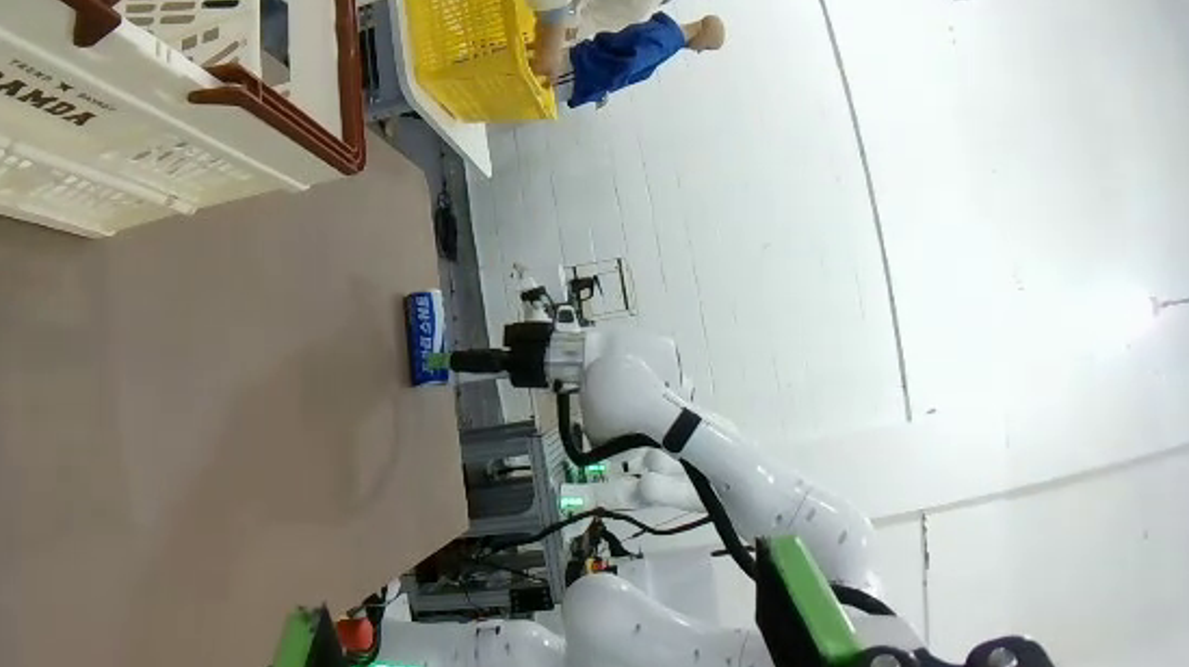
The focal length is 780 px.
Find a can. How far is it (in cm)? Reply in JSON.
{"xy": [425, 338], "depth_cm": 109.2}
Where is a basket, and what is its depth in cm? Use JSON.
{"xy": [31, 111], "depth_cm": 28.7}
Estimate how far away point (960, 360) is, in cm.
418.9
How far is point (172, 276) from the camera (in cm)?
55.6
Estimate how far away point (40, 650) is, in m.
0.379
